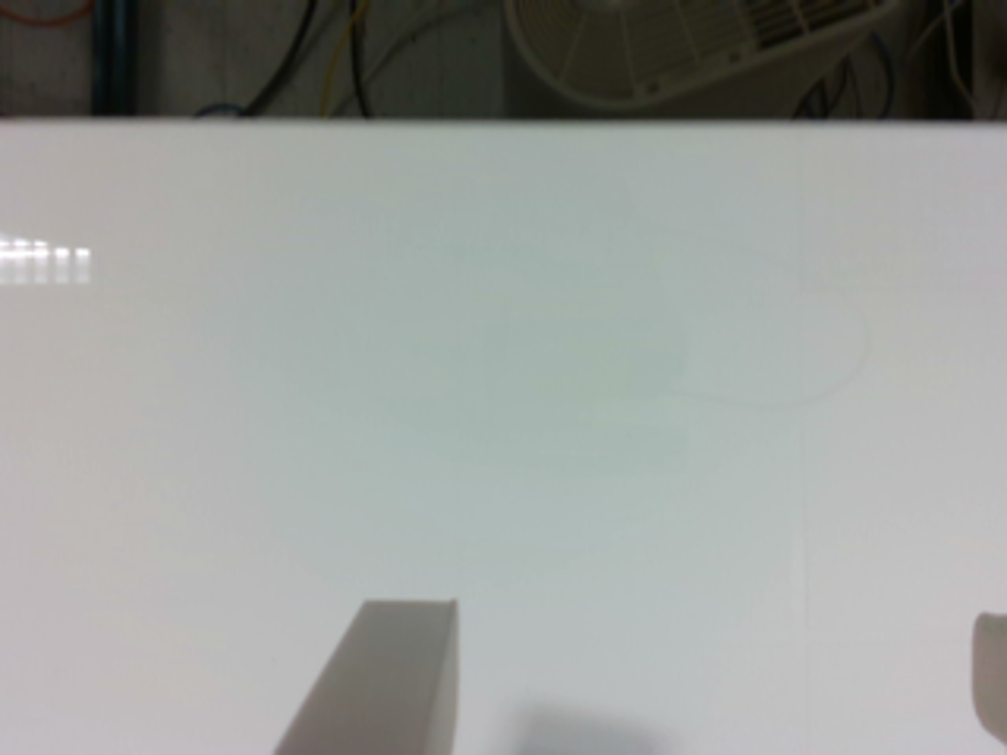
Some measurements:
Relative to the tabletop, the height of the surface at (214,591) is 0 millimetres.
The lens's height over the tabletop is 363 millimetres.
